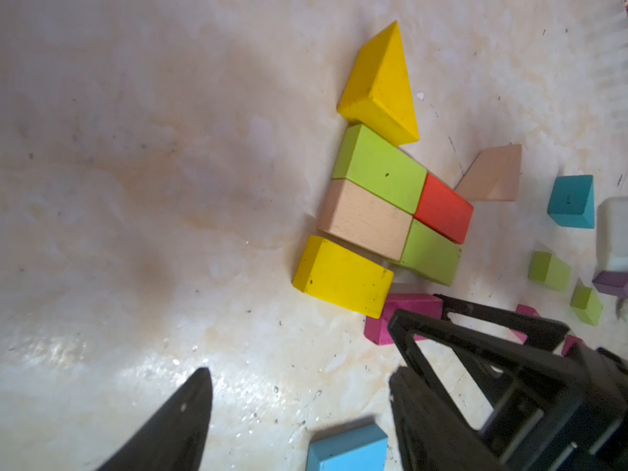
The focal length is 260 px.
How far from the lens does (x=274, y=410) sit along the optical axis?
0.513 ft

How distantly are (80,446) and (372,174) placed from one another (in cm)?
18.4

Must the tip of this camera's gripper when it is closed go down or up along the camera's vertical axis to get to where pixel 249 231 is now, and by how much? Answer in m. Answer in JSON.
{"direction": "up", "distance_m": 0.051}

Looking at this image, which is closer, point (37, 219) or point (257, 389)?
point (37, 219)

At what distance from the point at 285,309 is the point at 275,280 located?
0.73 inches

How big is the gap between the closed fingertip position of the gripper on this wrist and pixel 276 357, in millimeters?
63

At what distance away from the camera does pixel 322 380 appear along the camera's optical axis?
17.2cm

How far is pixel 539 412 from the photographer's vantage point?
10.5cm

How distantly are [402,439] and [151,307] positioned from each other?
0.366 feet

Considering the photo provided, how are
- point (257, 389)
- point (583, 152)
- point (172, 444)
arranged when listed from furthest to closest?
point (583, 152) → point (257, 389) → point (172, 444)

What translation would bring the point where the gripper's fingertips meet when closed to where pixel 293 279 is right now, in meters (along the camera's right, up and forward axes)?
(-0.008, 0.026, 0.057)

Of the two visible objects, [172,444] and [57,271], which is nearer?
[172,444]

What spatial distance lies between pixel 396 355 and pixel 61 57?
242 millimetres

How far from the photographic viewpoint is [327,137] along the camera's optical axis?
15.4 cm

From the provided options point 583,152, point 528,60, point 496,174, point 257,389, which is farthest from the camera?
point 583,152

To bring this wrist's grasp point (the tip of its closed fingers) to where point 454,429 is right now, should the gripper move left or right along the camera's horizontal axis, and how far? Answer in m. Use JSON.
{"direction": "right", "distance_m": 0.039}

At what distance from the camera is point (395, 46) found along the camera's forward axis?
0.135 meters

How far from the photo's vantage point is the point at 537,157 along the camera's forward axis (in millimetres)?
282

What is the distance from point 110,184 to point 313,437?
0.179 meters

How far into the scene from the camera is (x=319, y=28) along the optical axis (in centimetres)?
14.4

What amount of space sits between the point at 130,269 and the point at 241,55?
0.348 ft

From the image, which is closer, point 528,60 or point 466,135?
point 466,135

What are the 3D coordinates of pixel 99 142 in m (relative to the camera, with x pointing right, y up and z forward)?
(-0.086, 0.035, 0.101)

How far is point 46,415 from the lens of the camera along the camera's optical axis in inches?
4.03

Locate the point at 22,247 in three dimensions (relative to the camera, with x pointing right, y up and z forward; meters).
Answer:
(-0.109, -0.004, 0.093)

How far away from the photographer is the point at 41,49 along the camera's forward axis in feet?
0.295

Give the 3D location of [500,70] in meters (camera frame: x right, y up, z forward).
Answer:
(0.158, 0.132, 0.233)
